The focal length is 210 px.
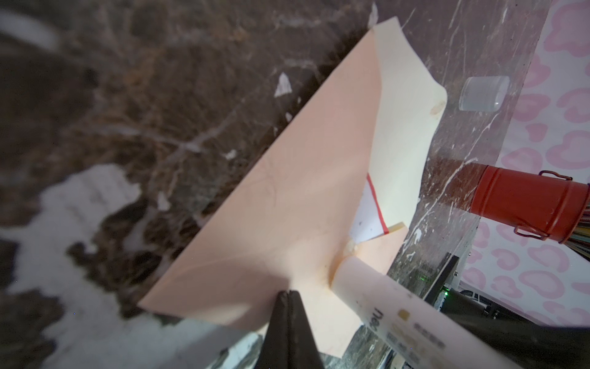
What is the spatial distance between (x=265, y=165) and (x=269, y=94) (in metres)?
0.021

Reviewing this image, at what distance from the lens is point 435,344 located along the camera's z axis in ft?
0.260

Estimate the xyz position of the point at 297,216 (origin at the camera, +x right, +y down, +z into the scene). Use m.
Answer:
(0.004, 0.012, 0.084)

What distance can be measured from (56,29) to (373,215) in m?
0.140

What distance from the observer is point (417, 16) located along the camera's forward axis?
0.103 meters

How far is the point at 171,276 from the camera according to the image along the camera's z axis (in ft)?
0.199

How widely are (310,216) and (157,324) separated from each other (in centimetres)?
6.2

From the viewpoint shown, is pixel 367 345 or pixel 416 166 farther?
pixel 367 345

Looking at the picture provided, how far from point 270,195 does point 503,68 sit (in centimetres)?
34.8

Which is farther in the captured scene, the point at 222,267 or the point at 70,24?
the point at 222,267

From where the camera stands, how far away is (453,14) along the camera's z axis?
0.418 ft

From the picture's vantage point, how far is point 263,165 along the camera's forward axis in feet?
0.227

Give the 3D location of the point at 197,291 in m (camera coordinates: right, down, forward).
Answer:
(-0.029, 0.033, 0.067)

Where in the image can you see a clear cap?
[483,94]

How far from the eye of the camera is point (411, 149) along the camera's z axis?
139 millimetres

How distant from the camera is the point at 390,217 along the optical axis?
5.90 inches

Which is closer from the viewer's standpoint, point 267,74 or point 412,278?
point 267,74

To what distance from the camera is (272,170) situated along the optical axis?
7.1 cm
